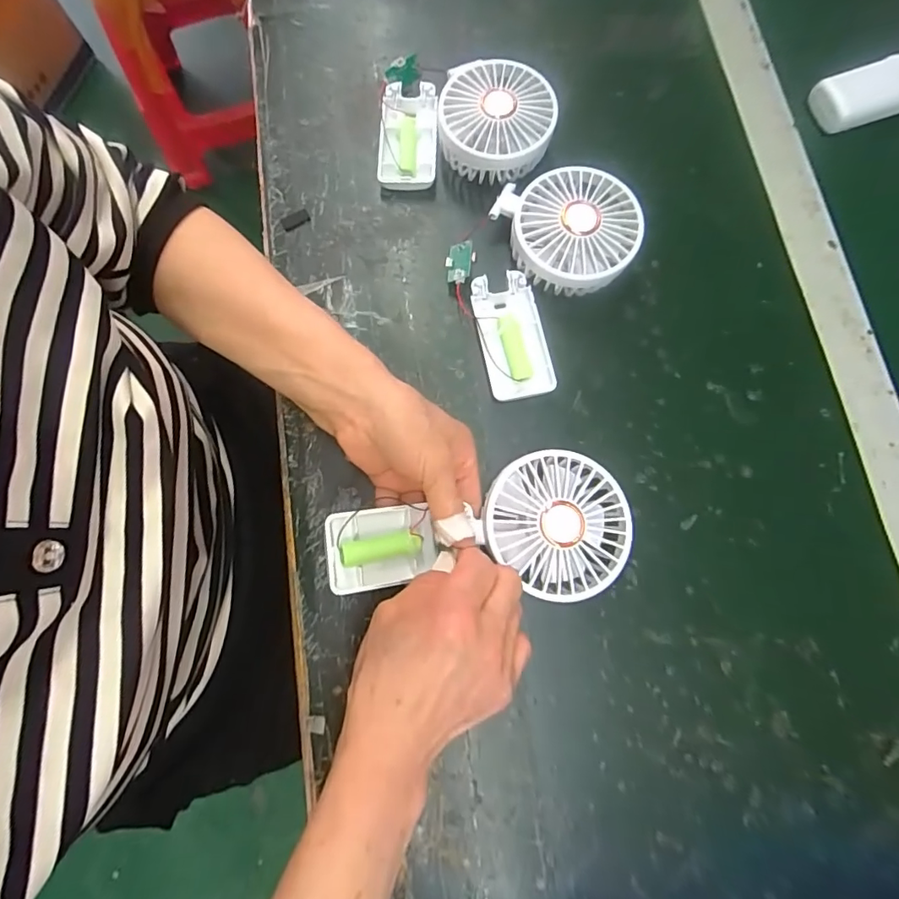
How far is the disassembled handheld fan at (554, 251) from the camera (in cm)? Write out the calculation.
Edges: (622, 181), (492, 395)
Real size ≈ 18.0 cm
Size in pixels = √((622 - 492)² + (395 - 181)²) = 250 px
Focal length ≈ 500 px
Depth = focal length · real size / size in pixels = 500 · 18.0 / 250 = 36.0 cm
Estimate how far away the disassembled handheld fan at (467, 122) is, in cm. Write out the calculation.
Edges: (379, 125), (556, 125)
Real size ≈ 13.6 cm
Size in pixels = 556 - 379 = 177 px
Depth = focal length · real size / size in pixels = 500 · 13.6 / 177 = 38.4 cm
